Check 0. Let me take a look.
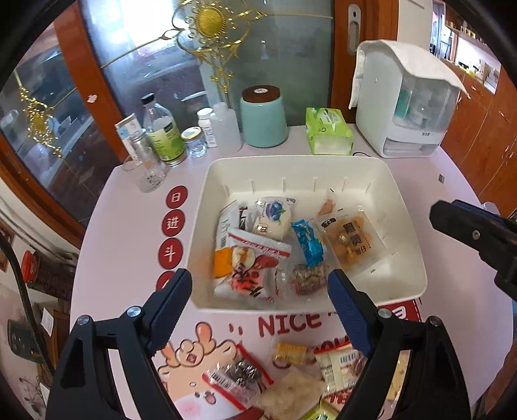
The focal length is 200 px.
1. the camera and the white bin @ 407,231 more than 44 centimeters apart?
No.
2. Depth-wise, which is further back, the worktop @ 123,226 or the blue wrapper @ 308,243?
worktop
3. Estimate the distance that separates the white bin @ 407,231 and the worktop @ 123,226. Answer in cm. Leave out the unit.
55.3
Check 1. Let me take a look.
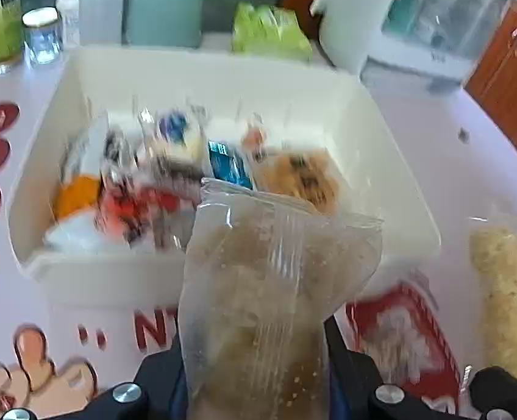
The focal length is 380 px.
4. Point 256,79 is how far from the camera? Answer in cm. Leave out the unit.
38.9
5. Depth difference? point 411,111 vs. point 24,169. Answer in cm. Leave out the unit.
34.4
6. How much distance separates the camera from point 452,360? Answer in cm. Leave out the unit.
30.3
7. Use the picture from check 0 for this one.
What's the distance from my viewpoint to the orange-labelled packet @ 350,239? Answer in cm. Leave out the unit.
27.0
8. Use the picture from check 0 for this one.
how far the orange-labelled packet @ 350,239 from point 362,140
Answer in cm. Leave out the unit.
33.5
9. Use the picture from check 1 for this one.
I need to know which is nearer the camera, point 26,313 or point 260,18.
point 26,313
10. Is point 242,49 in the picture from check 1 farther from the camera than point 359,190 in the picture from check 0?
Yes.
